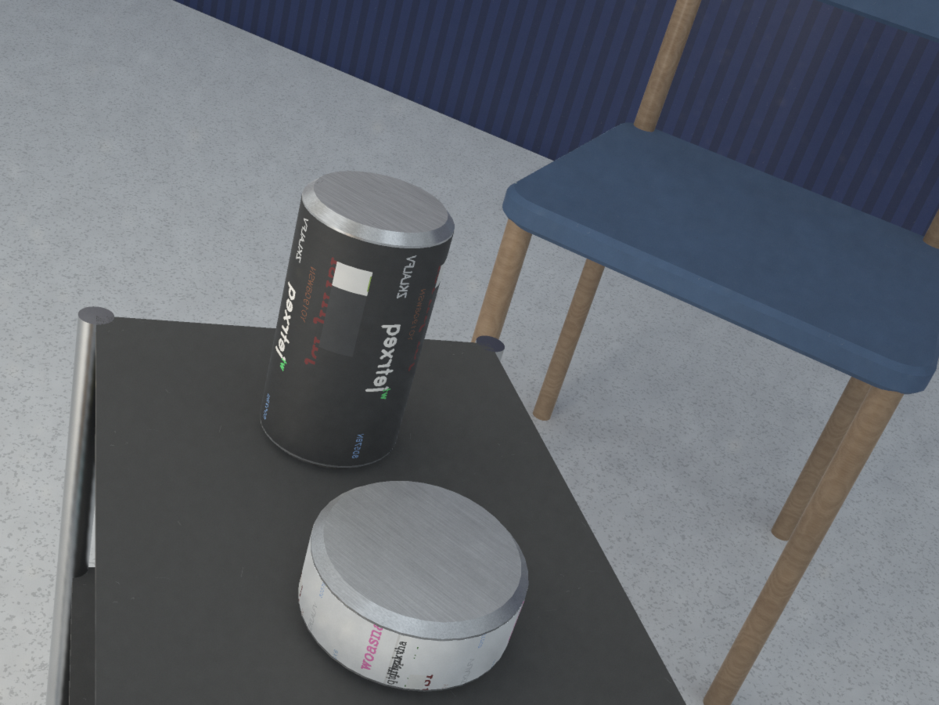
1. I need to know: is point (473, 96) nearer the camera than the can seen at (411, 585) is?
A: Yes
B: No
B
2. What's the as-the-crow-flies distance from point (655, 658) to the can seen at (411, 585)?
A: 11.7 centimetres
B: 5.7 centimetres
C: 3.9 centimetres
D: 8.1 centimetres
A
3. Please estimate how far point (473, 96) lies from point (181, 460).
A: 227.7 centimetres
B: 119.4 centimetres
A
